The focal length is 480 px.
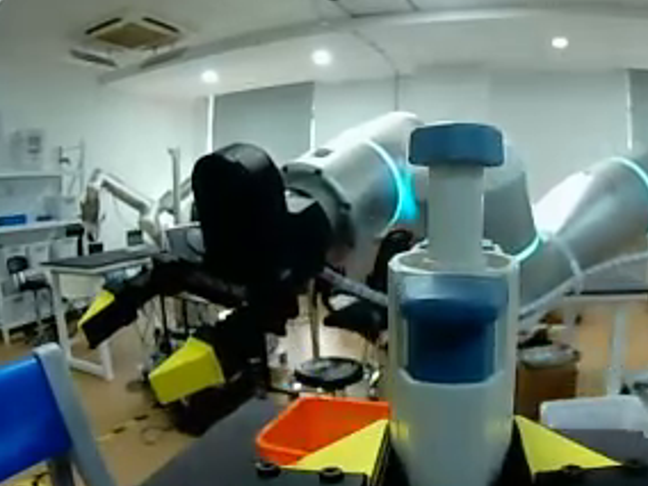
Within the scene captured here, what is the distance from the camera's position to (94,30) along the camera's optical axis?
3646 mm

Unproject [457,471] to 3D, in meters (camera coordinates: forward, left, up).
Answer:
(0.090, -0.026, -0.048)

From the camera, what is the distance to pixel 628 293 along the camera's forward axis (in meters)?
1.531

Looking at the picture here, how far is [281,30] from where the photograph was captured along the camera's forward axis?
4072mm

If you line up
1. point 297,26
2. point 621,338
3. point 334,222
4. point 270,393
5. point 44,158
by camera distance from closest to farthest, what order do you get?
point 334,222
point 621,338
point 270,393
point 297,26
point 44,158

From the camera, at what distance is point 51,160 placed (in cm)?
453.4

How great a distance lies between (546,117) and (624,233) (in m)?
4.907

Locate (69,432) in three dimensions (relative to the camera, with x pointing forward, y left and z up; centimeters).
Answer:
(30.6, 19.8, -13.5)

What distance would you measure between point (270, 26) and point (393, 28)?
1.116m

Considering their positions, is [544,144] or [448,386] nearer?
[448,386]

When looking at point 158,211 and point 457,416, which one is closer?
point 457,416

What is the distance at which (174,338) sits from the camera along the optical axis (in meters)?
2.704

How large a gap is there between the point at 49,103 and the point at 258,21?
2499 mm

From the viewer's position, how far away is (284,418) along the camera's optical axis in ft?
1.991

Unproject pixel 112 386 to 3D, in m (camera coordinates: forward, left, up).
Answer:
(2.815, 1.398, -0.888)

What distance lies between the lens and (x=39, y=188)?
4.408 metres

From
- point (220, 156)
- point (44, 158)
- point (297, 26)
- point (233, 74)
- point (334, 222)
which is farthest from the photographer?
point (233, 74)

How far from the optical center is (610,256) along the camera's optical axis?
400 millimetres

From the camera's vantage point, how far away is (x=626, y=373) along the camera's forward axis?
2342 mm

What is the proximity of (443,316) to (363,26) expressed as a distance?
412.9cm

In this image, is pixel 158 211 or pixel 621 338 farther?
pixel 158 211

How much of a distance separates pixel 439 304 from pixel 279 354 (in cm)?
333.0

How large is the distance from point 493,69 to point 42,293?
512.2 cm
